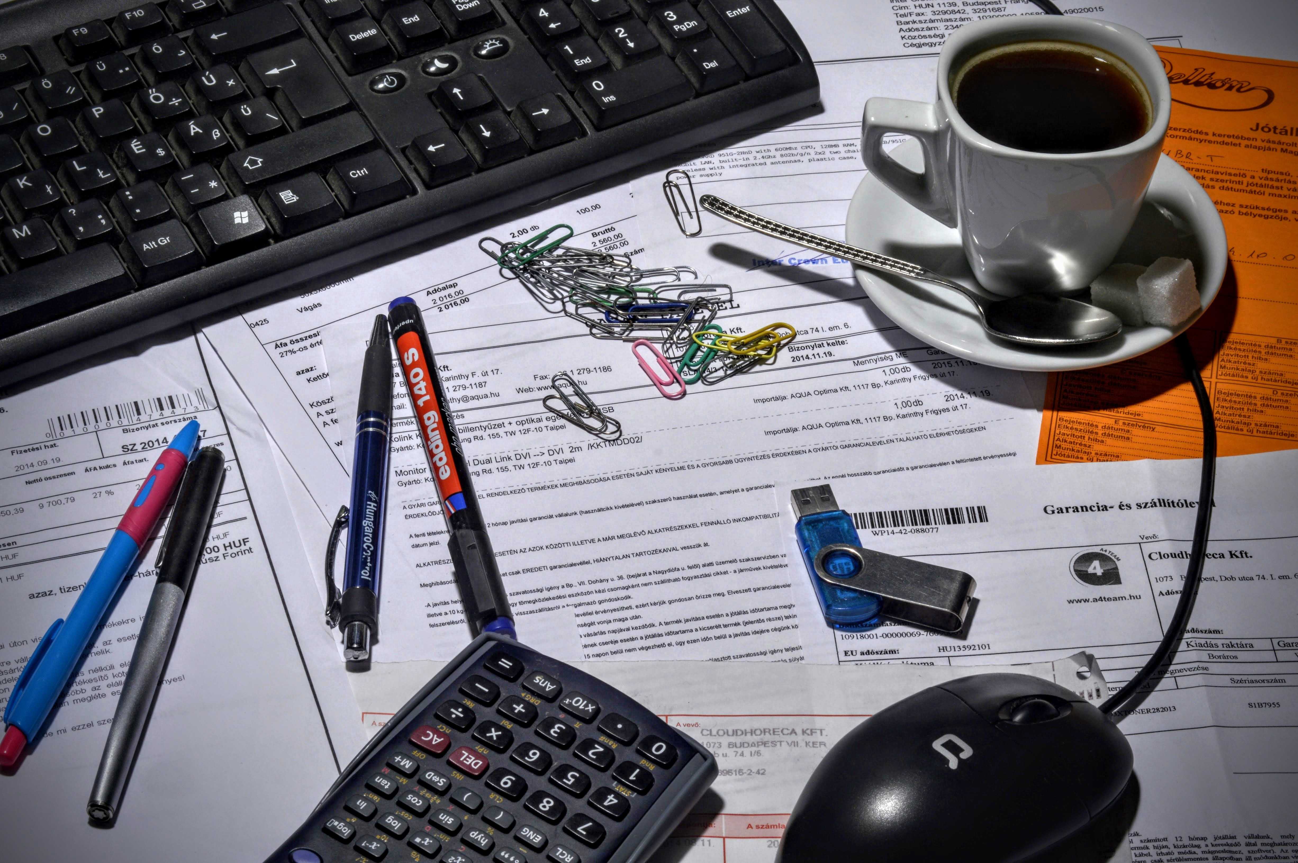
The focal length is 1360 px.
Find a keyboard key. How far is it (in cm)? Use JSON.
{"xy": [300, 149], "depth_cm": 43.0}
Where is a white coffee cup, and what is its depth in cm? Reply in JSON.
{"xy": [1019, 184], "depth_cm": 37.4}
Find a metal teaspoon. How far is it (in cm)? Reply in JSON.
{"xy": [994, 316], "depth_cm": 41.0}
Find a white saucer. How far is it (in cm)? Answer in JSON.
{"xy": [943, 253], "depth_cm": 43.3}
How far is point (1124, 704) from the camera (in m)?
0.363
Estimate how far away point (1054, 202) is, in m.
0.376
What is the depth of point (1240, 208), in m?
0.450
